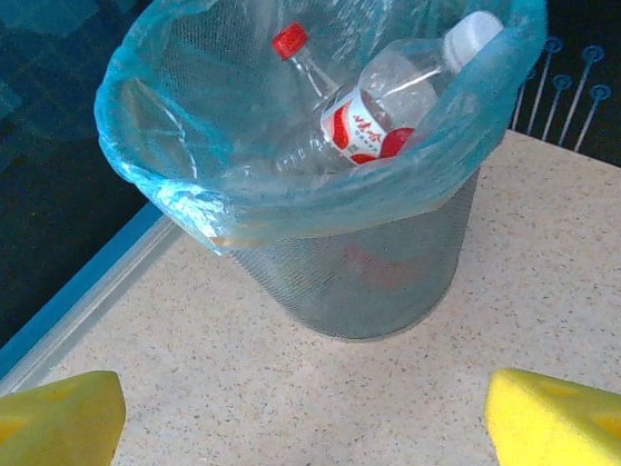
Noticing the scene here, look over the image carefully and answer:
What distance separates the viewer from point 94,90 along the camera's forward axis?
1.642ft

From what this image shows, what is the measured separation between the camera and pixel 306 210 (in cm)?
19.7

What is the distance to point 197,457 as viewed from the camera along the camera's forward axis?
0.424 meters

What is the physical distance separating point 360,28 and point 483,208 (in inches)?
9.82

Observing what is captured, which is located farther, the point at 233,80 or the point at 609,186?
the point at 609,186

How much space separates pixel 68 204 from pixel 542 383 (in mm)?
584

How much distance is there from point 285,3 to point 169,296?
353 mm

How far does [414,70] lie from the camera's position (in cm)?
25.0

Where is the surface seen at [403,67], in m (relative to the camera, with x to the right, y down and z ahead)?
(0.054, -0.097, 0.255)

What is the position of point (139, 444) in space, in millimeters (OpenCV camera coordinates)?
(-177, 219, 443)

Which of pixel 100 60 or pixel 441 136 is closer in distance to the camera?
pixel 441 136

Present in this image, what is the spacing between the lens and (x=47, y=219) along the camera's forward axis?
1.740ft

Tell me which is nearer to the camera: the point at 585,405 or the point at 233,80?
the point at 585,405

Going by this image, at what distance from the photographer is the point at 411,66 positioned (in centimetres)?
25.2

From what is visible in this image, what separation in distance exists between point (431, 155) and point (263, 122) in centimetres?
23.6

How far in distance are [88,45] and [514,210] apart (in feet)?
1.667

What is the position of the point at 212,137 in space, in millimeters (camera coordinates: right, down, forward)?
(-82, -80, 360)

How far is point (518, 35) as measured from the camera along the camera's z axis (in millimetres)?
213

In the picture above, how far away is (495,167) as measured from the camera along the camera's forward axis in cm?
52.0

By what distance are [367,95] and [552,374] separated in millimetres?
307

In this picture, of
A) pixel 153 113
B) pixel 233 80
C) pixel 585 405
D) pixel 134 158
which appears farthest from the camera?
pixel 233 80

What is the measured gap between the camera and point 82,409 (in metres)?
0.076

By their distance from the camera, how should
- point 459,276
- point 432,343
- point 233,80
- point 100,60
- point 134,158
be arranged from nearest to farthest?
1. point 134,158
2. point 233,80
3. point 432,343
4. point 459,276
5. point 100,60
